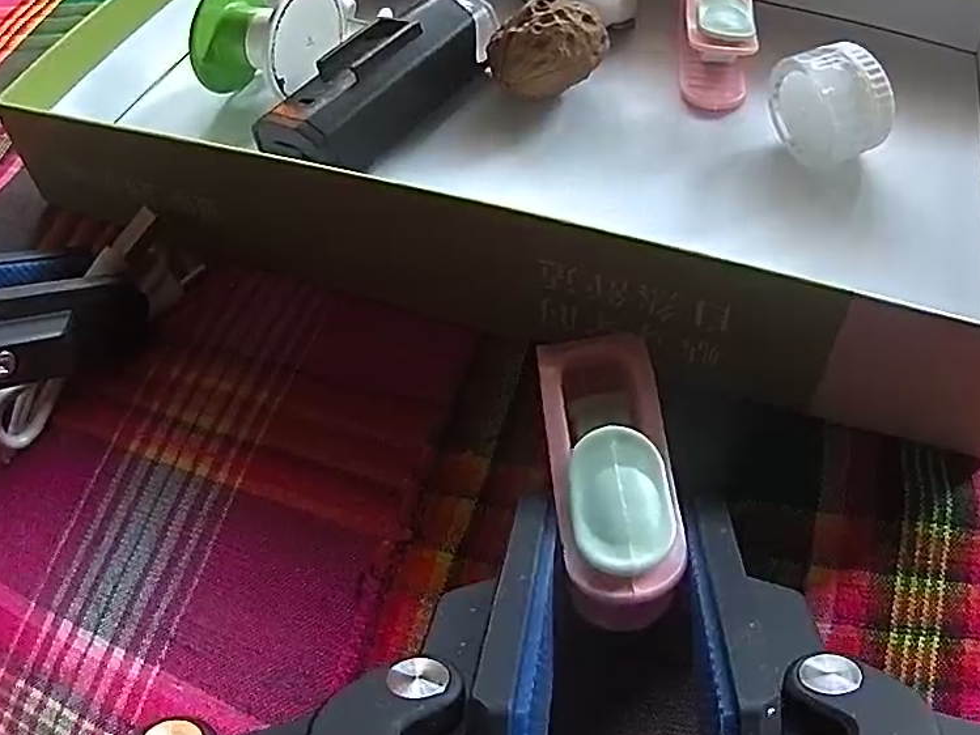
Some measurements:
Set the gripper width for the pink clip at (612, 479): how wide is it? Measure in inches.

0.7 inches

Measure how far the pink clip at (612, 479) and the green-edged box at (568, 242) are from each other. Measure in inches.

1.5 inches

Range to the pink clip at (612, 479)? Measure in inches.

4.4 inches

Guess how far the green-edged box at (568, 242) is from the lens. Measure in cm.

12.7 centimeters

